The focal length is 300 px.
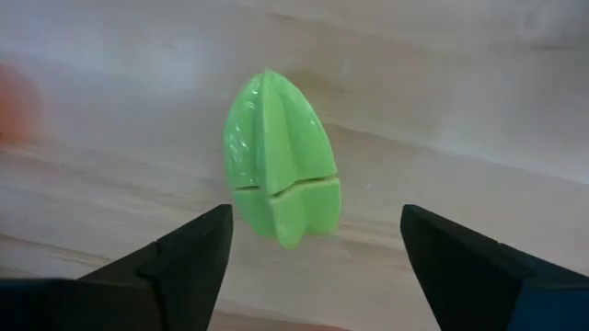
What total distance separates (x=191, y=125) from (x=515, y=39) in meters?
0.16

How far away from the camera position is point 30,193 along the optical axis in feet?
0.62

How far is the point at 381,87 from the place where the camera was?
0.14 metres

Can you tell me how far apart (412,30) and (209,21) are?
0.311 feet

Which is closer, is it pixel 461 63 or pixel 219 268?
pixel 219 268

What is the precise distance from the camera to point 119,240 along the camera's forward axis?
0.648 feet

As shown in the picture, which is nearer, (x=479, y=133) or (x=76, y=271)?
(x=479, y=133)

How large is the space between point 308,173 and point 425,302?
0.447ft

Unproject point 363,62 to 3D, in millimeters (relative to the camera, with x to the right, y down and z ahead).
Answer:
(31, -50, 141)

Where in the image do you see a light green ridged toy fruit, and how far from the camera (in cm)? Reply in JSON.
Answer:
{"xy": [280, 165], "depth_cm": 11.8}

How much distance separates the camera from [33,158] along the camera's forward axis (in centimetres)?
18.1

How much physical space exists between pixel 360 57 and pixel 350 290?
14.3cm

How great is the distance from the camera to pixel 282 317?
0.21 m

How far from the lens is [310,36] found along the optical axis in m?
0.14

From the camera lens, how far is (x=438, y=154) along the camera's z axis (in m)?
0.15

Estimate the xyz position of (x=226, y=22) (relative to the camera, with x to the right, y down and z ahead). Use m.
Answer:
(-0.033, -0.069, 0.141)

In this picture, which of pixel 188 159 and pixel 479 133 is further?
pixel 188 159

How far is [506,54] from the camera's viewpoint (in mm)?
134
